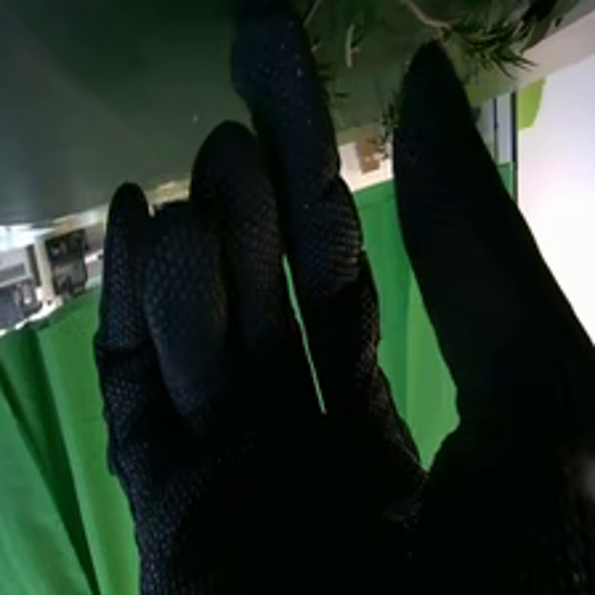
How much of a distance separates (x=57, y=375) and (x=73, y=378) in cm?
3.6

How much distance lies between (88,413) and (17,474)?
0.626 feet

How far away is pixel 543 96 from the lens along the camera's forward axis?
2613 millimetres

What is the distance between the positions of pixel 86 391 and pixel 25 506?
23.8cm

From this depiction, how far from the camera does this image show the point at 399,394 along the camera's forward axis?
1.065 metres

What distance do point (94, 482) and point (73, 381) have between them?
0.612ft

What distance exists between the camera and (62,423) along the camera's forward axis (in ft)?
2.748

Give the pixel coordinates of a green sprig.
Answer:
(492, 43)

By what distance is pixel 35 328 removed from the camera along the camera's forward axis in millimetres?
798

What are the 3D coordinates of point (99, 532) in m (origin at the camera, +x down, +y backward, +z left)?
(0.409, -0.912, 0.615)

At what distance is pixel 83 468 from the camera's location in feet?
2.851

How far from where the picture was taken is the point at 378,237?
1012 mm

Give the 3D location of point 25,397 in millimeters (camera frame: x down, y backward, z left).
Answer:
(154, -802, 740)

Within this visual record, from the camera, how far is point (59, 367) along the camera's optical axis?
81.6cm

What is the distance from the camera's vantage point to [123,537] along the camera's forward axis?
942 millimetres
